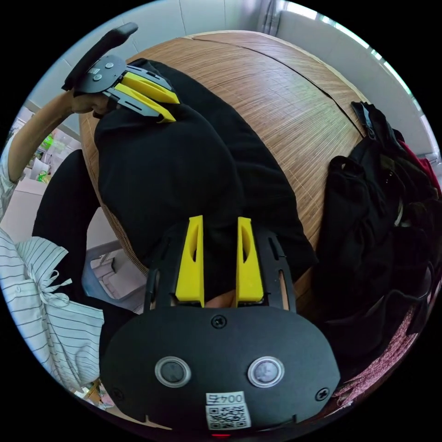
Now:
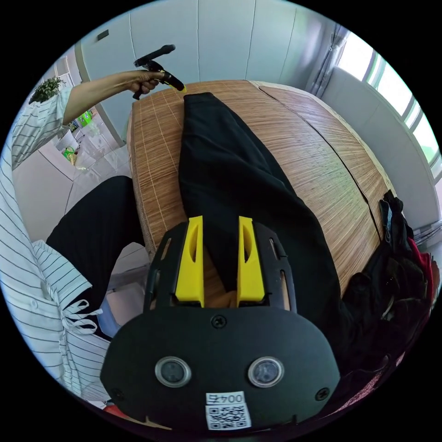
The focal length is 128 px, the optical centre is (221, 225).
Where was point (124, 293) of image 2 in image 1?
[124, 270]
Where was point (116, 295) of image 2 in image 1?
[119, 275]
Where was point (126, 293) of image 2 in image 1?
[126, 269]
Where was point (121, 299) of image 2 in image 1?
[124, 277]
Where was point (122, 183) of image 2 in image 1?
[76, 154]
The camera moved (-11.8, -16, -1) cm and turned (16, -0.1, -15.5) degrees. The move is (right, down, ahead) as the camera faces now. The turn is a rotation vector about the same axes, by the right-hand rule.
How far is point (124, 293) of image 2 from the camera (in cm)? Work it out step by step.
Match in image 1: (124, 270)
Lens distortion: too large to triangulate
Depth by eye: about 68.0 cm
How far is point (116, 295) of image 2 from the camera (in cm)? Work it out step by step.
Match in image 1: (119, 275)
Lens distortion: too large to triangulate
Depth by eye: about 66.8 cm
